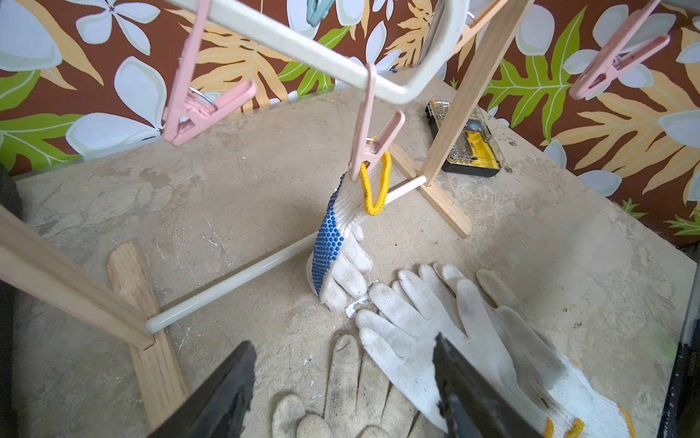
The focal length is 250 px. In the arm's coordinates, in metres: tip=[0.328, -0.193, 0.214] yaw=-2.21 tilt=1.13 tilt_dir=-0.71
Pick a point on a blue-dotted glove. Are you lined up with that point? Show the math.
Blue-dotted glove: at (337, 246)
Going straight down, the gripper lands at: (319, 393)
Offset right in the picture ≈ 0.002 m
Offset up in the picture ≈ 0.089 m
Picture right, in the arm's axes = (cos(yaw), sin(yaw)) = (cos(-2.21), sin(-2.21)) = (-0.597, -0.803)
Picture up, in the arm's axes = (-sin(yaw), cos(yaw)) = (0.803, -0.597)
Move = offset right × picture right + offset up × picture up = 0.002 × (-0.597, -0.803) + 0.089 × (0.803, -0.597) = (0.070, -0.055) m
Target = tip + move = (0.328, -0.193) + (0.070, -0.055) = (0.398, -0.248) m
Distance to move = √(0.070² + (-0.055)²) = 0.089 m
Lined up (within 0.02 m)? 0.089 ≥ 0.02, so no
